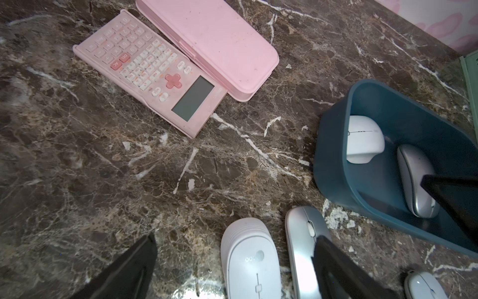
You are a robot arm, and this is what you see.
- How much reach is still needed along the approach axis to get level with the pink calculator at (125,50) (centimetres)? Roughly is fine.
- Roughly 16 centimetres.
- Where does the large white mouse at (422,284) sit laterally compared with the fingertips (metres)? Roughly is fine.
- Right 0.25 metres.
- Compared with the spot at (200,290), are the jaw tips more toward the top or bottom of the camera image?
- Top.
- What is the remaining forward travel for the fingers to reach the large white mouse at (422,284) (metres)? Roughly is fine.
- Roughly 0.06 metres.
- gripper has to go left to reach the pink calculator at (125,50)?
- Yes.
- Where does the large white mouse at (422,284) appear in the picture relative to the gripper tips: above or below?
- Below.
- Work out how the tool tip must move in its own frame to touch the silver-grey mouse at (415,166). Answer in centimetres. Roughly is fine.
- Right 28 centimetres, down 5 centimetres, forward 16 centimetres.
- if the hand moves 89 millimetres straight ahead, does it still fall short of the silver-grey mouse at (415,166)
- Yes.
